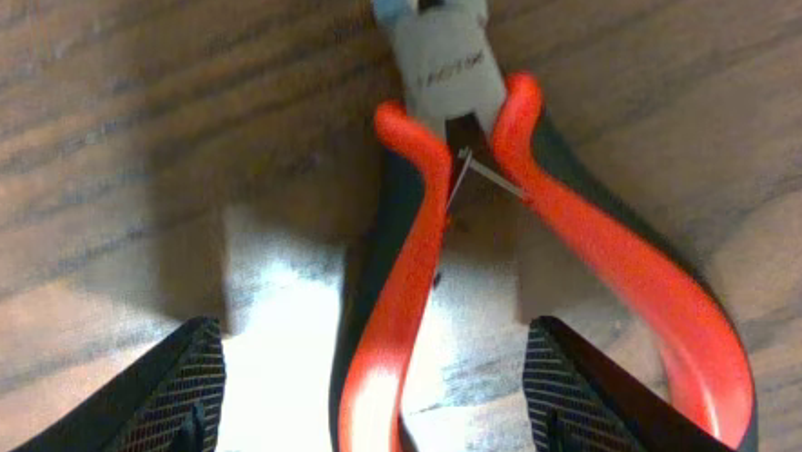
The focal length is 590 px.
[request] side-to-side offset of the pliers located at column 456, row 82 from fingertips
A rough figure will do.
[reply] 12 millimeters to the right
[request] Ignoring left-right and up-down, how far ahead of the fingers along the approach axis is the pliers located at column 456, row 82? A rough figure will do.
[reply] 11 millimeters
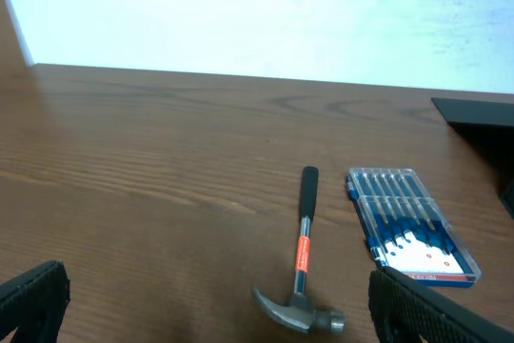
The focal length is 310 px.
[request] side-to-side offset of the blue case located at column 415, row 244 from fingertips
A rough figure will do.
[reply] 170 millimeters to the right
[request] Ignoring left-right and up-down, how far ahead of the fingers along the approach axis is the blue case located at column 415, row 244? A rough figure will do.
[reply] 141 millimeters
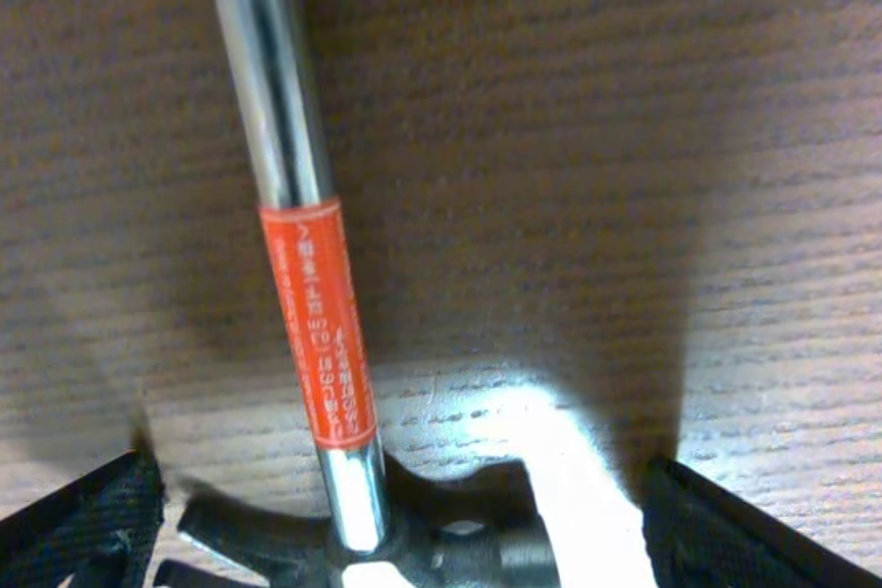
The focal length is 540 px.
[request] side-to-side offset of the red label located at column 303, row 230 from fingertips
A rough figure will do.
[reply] 11 millimeters to the left
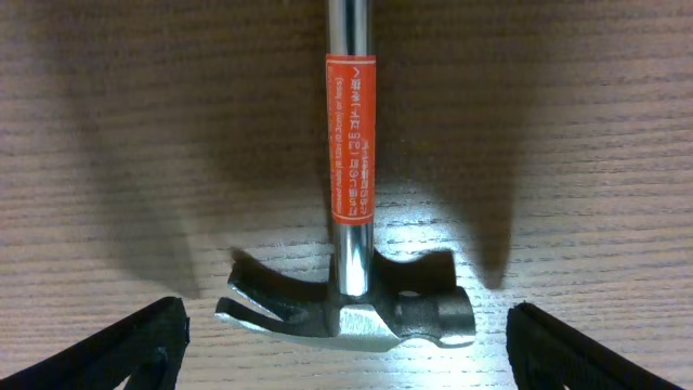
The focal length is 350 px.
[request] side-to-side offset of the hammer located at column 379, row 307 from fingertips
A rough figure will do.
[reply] 9 millimeters to the right
